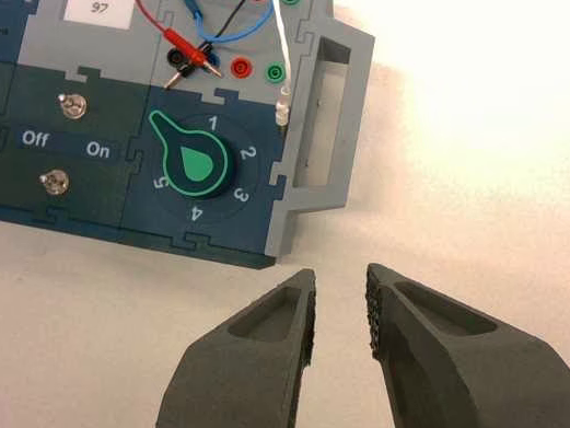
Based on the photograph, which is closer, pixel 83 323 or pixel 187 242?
pixel 187 242

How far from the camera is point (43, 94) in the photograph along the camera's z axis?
33.9 cm

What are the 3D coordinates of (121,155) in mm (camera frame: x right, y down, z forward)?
(-112, -41, 329)

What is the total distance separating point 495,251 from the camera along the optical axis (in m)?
0.371

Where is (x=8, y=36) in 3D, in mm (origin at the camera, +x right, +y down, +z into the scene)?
(-201, -129, 345)

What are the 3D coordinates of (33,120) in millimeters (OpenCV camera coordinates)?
(-178, -67, 339)

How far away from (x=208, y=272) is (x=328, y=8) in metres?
0.226

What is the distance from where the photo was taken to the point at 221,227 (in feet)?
1.038

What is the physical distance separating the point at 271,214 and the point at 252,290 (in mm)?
97

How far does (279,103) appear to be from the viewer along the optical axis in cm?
30.7

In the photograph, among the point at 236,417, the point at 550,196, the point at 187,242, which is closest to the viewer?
the point at 236,417

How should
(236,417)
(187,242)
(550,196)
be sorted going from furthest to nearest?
1. (550,196)
2. (187,242)
3. (236,417)

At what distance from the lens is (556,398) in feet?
0.226

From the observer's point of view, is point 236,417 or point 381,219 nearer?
point 236,417

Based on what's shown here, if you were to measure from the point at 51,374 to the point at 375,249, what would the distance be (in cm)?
28.7

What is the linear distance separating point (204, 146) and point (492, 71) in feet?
0.839

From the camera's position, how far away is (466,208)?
0.376 meters

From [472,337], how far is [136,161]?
0.285 m

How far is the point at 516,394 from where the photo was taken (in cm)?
6.9

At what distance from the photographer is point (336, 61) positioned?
34.2 centimetres

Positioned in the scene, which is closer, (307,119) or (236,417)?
(236,417)

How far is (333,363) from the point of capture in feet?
1.235

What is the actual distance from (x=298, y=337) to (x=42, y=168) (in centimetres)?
30.7
